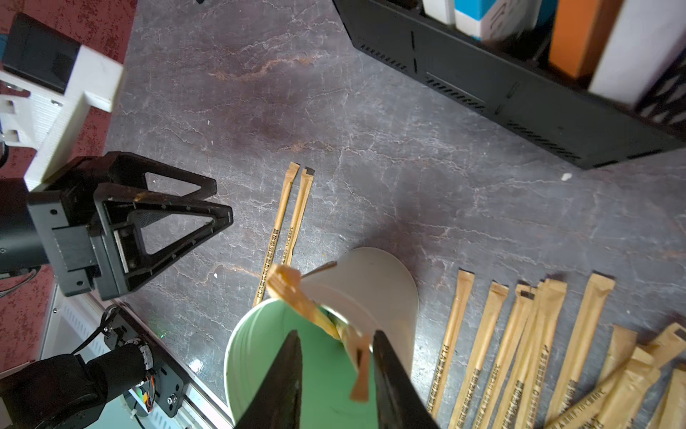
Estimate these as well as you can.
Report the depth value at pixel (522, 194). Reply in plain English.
Estimated at 0.222 m.
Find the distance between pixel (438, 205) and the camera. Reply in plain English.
Roughly 0.247 m.
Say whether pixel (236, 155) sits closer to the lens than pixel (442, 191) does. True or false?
false
